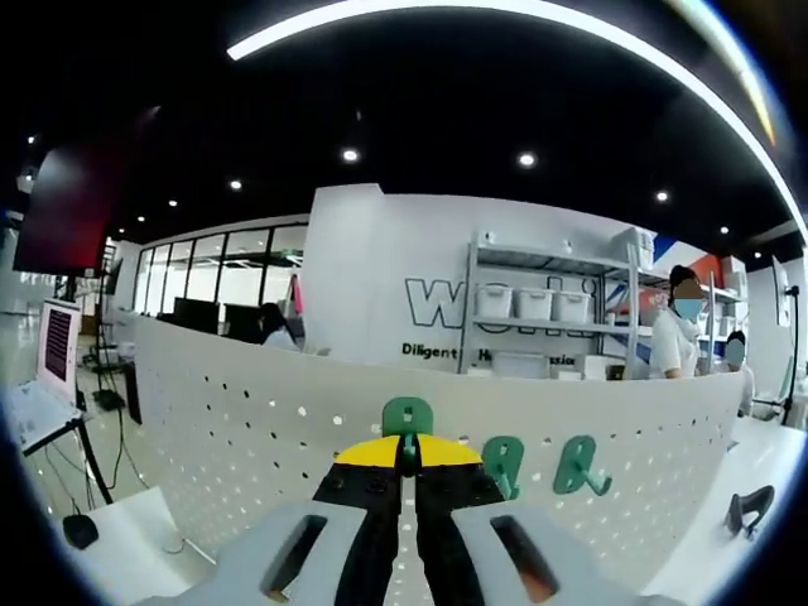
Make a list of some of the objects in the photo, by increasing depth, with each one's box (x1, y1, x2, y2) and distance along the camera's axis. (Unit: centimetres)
white storage bin: [553, 292, 591, 324], 184.5 cm
white storage bin: [515, 288, 554, 321], 193.3 cm
white storage bin: [476, 285, 513, 318], 196.8 cm
black monitor: [172, 298, 218, 335], 207.7 cm
metal shelf: [477, 245, 630, 276], 217.4 cm
white storage bin: [492, 352, 549, 379], 218.2 cm

